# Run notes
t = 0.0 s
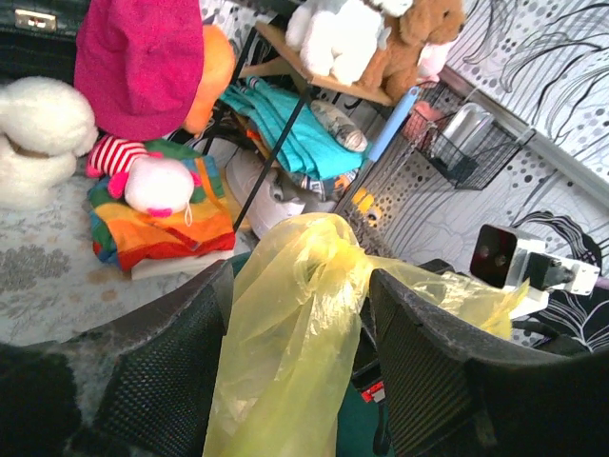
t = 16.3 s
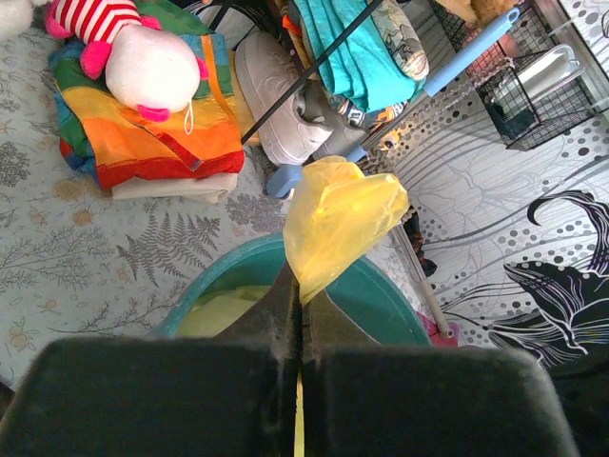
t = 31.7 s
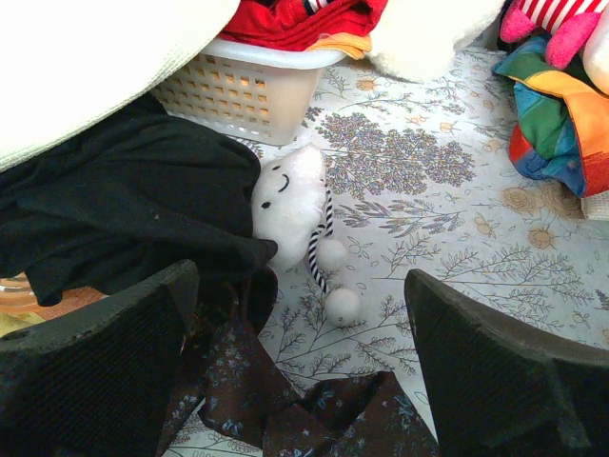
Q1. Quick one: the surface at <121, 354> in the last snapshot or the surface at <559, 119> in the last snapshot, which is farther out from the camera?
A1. The surface at <559, 119> in the last snapshot, by depth.

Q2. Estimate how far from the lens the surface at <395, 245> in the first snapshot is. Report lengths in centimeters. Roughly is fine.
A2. It's 105 centimetres away.

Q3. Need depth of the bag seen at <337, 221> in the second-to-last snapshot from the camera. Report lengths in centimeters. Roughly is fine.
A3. 12 centimetres, roughly.

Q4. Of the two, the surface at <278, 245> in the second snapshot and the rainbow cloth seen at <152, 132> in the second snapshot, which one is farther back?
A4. That would be the rainbow cloth seen at <152, 132> in the second snapshot.

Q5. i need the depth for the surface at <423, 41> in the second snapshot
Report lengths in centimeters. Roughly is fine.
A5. Approximately 85 centimetres.

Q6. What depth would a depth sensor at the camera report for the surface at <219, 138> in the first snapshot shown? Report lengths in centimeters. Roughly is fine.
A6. I'd estimate 86 centimetres.

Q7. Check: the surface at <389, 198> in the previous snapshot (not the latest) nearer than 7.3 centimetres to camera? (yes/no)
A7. no

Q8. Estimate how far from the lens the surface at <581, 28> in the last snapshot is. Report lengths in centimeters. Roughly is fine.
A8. About 31 centimetres from the camera.

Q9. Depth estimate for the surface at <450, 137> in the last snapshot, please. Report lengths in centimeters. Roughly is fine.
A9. Approximately 36 centimetres.

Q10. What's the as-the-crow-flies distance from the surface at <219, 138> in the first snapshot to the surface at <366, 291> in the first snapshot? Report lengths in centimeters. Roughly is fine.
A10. I get 78 centimetres.

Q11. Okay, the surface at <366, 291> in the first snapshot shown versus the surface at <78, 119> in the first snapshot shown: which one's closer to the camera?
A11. The surface at <366, 291> in the first snapshot shown sits closer.

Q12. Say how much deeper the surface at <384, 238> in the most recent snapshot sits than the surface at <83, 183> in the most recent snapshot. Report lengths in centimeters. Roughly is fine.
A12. 13 centimetres.

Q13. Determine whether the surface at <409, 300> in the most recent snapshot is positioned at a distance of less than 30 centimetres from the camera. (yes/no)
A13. yes

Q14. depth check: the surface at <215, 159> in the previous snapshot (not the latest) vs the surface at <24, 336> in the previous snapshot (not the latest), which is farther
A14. The surface at <215, 159> in the previous snapshot (not the latest), it's more distant.

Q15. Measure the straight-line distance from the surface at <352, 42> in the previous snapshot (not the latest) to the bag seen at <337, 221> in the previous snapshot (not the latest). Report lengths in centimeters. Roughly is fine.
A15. 44 centimetres

